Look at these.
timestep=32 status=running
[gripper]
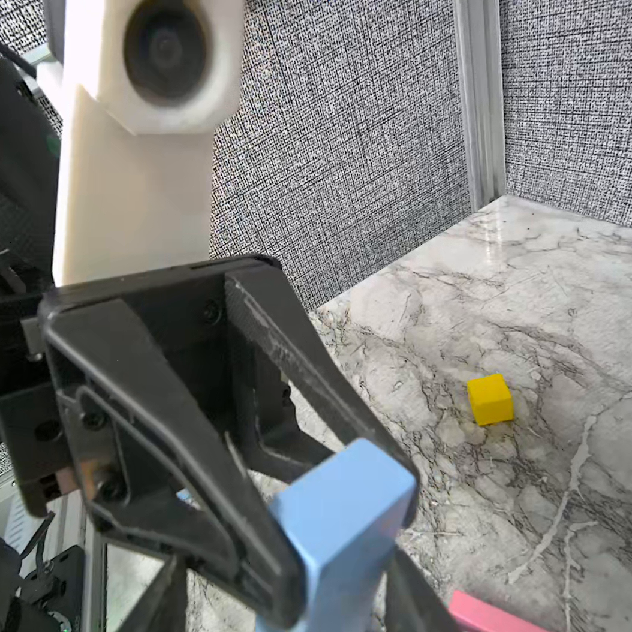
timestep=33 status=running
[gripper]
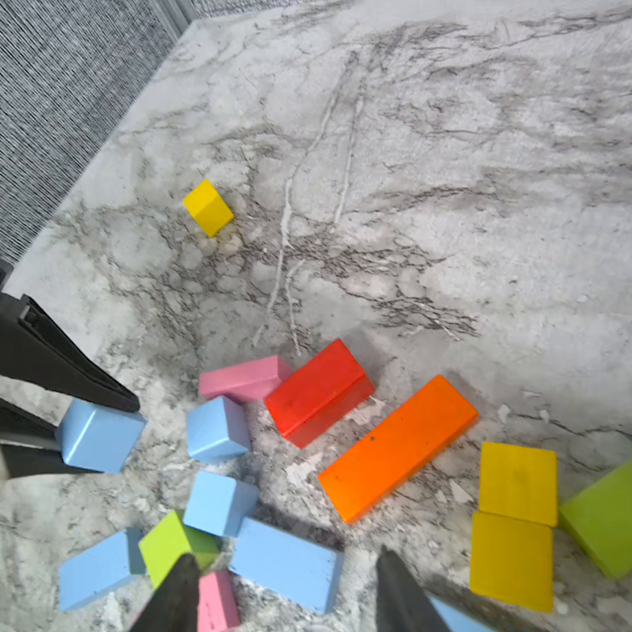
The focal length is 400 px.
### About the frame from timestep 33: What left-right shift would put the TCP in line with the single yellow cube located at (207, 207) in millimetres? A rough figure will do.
left by 76 mm

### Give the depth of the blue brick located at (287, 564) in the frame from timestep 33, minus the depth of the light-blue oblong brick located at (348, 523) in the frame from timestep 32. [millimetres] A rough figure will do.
140 mm

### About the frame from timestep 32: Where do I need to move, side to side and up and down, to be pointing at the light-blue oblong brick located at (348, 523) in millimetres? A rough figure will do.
right by 12 mm, then up by 22 mm

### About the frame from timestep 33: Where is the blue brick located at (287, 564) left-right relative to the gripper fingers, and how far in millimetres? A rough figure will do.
left by 1 mm

